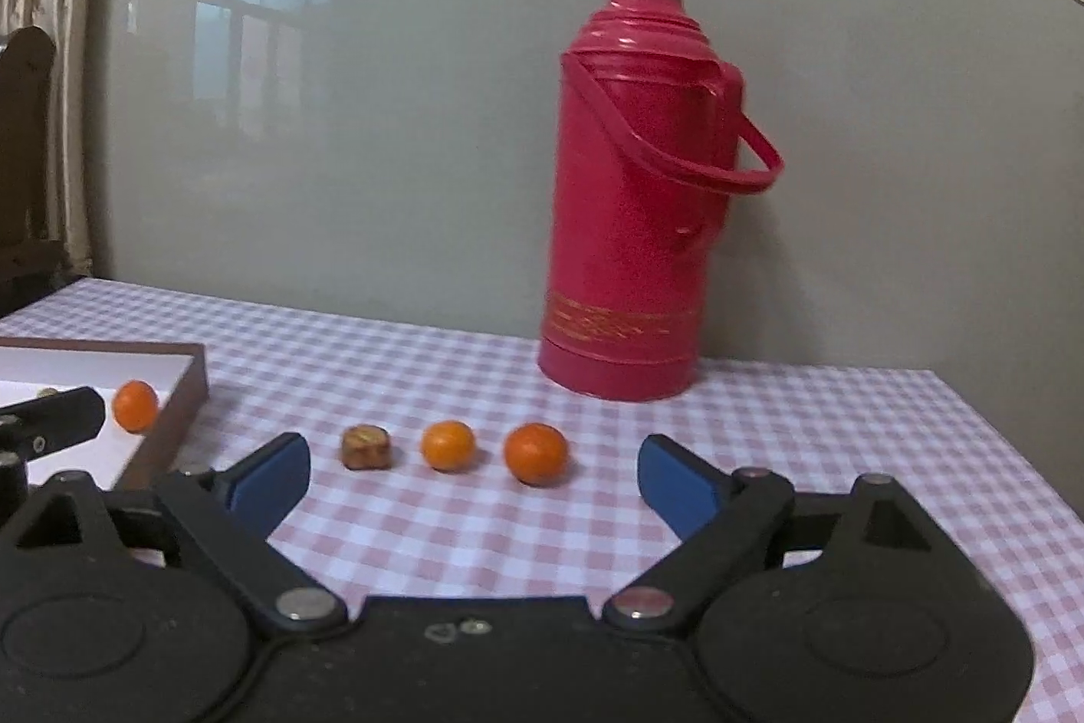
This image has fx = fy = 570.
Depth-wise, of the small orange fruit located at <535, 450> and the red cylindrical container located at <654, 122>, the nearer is the small orange fruit.
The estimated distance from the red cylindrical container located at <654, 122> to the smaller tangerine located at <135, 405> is 44.1 centimetres.
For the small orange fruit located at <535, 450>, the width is 4.1 centimetres.
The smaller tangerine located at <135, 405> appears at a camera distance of 35.7 centimetres.
